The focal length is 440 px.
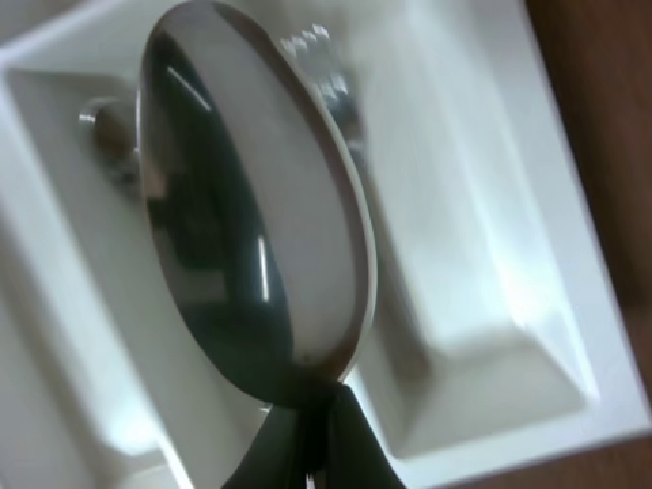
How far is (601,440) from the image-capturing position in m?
0.20

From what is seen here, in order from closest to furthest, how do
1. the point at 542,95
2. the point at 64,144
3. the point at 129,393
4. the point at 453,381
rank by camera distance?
the point at 542,95 < the point at 64,144 < the point at 453,381 < the point at 129,393

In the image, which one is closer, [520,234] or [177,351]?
[520,234]

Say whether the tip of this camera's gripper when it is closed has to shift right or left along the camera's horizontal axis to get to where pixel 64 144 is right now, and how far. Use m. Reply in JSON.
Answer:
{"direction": "left", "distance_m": 0.132}

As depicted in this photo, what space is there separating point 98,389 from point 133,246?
98mm

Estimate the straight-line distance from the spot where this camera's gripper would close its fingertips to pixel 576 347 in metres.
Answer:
0.15

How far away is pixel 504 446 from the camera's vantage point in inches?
8.19

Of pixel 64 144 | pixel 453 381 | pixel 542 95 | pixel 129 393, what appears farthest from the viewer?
pixel 129 393

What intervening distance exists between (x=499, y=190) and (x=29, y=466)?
12.01 inches

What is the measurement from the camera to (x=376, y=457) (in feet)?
0.21

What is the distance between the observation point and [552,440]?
20.5 cm

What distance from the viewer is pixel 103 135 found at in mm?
237

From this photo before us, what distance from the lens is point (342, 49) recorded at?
22.8 centimetres

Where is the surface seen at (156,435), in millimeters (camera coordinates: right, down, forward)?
(-87, 98, 223)

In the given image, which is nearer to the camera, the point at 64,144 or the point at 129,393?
the point at 64,144

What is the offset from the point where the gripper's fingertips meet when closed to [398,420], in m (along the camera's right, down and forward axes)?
(0.042, 0.060, 0.142)

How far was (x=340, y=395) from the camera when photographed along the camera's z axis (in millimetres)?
83

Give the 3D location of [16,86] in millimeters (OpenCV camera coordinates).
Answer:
(-148, -76, 205)

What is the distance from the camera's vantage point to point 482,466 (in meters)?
0.21

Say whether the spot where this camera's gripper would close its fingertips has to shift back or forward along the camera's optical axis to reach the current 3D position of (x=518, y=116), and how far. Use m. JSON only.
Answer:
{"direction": "forward", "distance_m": 0.086}

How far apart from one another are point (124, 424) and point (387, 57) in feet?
0.88

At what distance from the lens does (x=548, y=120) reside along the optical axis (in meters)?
0.18

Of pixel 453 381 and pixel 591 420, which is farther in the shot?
pixel 453 381

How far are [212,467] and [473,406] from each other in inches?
5.71

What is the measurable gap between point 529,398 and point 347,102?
0.18 meters

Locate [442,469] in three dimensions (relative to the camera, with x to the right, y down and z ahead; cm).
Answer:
(5.5, 10.7, 21.1)

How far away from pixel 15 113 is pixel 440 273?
22.8 cm
